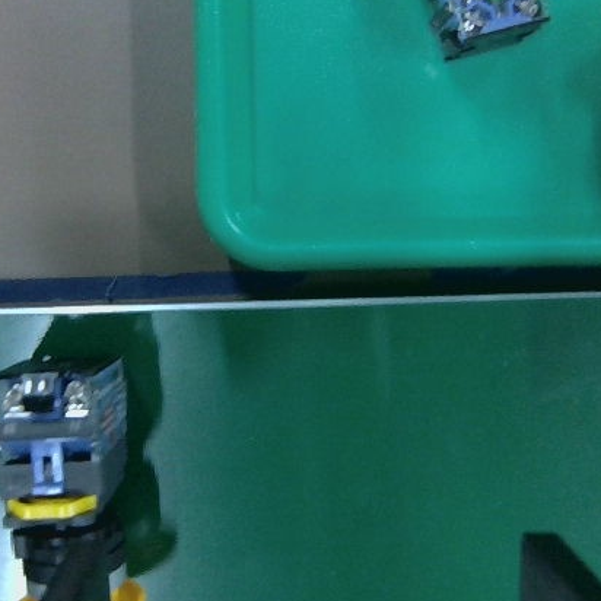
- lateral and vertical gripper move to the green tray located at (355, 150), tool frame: Right 2.6 cm; up 10.8 cm.
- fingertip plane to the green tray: 12.8 cm.
